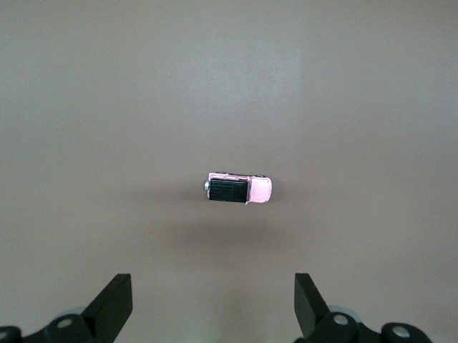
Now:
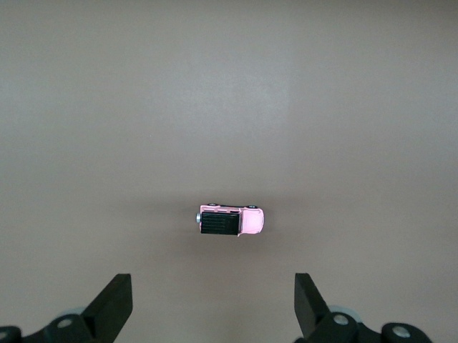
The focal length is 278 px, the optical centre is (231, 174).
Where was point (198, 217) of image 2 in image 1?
[207, 184]
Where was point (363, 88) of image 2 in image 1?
[378, 58]
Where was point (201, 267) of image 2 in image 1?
[207, 235]
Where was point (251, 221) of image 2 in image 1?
[259, 189]
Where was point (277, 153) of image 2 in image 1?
[287, 122]
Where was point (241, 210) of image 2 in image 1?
[250, 178]
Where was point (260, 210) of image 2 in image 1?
[269, 179]
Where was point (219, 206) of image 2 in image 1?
[227, 174]
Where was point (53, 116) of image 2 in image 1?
[60, 78]
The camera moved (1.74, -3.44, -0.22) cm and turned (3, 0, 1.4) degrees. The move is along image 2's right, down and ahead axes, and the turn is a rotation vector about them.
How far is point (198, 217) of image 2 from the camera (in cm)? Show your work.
Match in image 1: (207, 184)
Lens distortion: small
Corrected for the turn = (207, 184) rotated by (-3, 0, -1.4) degrees = (207, 199)
Shift in y = 199 - 217 = -18 px
Pixels from centre = 199 - 174 = 25 px
Depth = (focal length · move down - pixels from centre · move ahead) / shift = (278 · (-3.44) - 25 · (-0.22)) / (-18) = (-956.32 - (-5.5)) / (-18) = -950.82 / (-18) = 52.8 cm
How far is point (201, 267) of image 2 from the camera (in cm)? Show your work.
Match in image 1: (207, 235)
Lens distortion: small
Corrected for the turn = (207, 235) rotated by (-3, 0, -1.4) degrees = (208, 251)
Shift in y = 251 - 267 = -16 px
Pixels from centre = 251 - 174 = 77 px
Depth = (focal length · move down - pixels from centre · move ahead) / shift = (278 · (-3.44) - 77 · (-0.22)) / (-16) = (-956.32 - (-16.94)) / (-16) = -939.38 / (-16) = 58.7 cm
